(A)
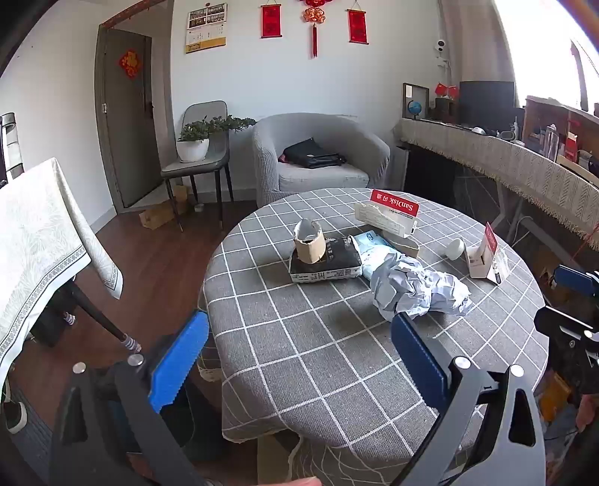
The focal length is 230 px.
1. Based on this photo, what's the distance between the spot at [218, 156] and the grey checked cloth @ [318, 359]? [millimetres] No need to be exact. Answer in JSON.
{"answer_mm": 1410}
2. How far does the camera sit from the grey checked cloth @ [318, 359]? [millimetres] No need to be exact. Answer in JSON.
{"answer_mm": 164}
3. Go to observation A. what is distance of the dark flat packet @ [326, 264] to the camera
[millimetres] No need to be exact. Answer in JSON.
{"answer_mm": 224}
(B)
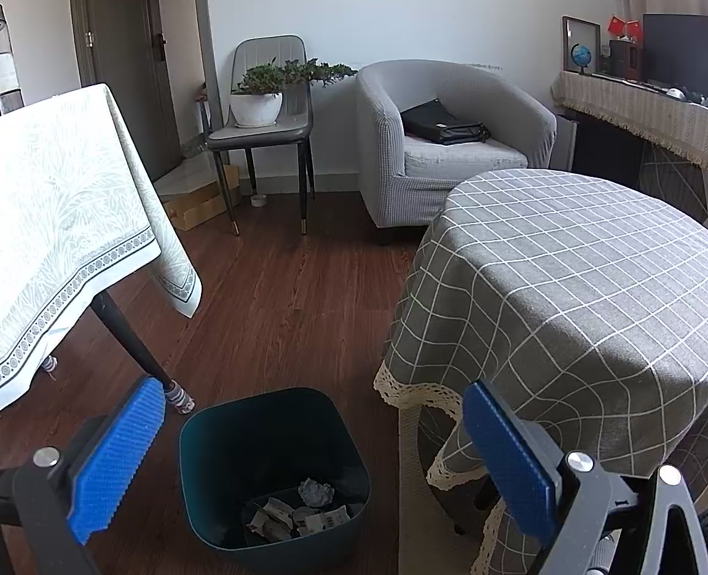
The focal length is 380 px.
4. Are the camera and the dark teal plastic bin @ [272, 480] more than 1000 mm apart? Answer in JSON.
{"answer": false}
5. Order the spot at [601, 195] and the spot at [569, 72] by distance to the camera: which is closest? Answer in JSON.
{"answer": "spot at [601, 195]"}
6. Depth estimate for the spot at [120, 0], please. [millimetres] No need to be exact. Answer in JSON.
{"answer_mm": 1566}
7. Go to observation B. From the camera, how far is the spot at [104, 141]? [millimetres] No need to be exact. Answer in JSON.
{"answer_mm": 415}
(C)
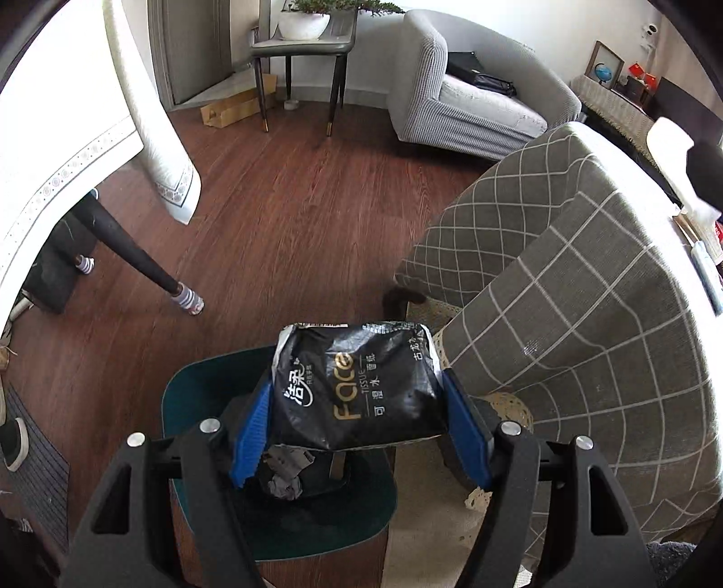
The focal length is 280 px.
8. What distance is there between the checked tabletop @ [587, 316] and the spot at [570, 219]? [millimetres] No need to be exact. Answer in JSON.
{"answer_mm": 61}
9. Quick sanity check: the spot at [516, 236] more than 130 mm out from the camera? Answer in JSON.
{"answer": true}
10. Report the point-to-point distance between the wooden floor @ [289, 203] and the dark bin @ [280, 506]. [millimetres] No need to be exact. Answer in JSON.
{"answer_mm": 789}
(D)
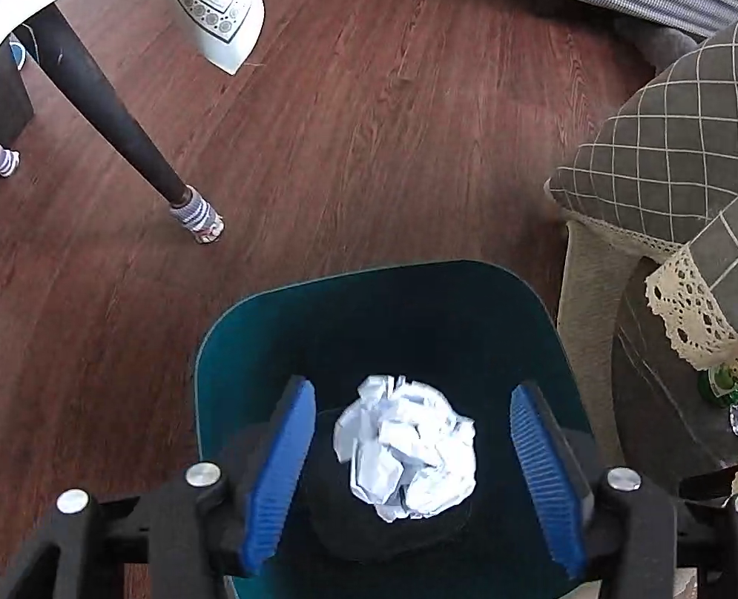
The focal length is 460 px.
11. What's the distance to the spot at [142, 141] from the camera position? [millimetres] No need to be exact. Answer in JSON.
{"answer_mm": 428}
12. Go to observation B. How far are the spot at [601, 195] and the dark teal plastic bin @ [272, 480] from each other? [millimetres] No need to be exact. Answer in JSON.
{"answer_mm": 757}
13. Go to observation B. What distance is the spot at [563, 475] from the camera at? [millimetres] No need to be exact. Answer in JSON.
{"answer_mm": 71}
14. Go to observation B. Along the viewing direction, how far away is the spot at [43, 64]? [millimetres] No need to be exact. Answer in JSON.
{"answer_mm": 1197}
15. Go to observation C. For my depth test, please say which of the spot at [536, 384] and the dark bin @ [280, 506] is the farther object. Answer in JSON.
{"answer": "dark bin @ [280, 506]"}
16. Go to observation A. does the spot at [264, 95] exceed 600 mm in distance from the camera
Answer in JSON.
{"answer": true}
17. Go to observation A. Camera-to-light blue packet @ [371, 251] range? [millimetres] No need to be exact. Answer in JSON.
{"answer_mm": 254}
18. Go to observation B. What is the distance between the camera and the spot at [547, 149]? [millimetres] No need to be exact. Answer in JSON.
{"answer_mm": 1188}
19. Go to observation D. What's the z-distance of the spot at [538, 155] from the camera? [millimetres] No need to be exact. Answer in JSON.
{"answer_mm": 703}
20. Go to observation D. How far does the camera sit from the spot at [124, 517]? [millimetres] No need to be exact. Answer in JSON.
{"answer_mm": 69}
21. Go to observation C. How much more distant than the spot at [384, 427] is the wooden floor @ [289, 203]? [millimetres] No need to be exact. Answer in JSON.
{"answer_mm": 706}
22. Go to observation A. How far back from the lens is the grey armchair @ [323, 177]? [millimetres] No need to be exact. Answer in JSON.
{"answer_mm": 1108}
